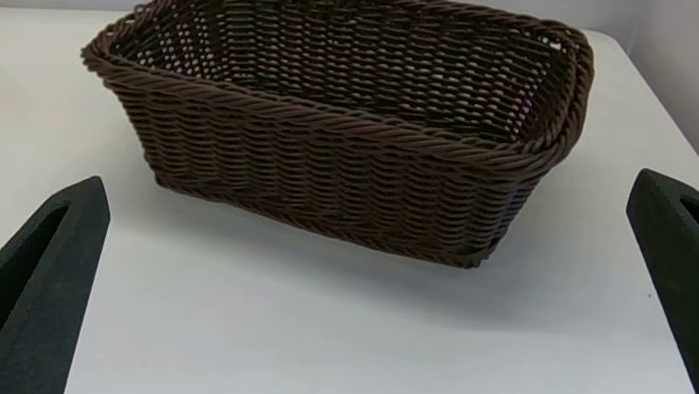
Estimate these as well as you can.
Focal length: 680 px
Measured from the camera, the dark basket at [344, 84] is 0.52m away.
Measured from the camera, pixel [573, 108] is 0.36m away.
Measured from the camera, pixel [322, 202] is 0.39m away.
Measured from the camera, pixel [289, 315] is 0.35m away.
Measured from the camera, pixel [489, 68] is 0.48m away.
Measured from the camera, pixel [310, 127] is 0.35m away.
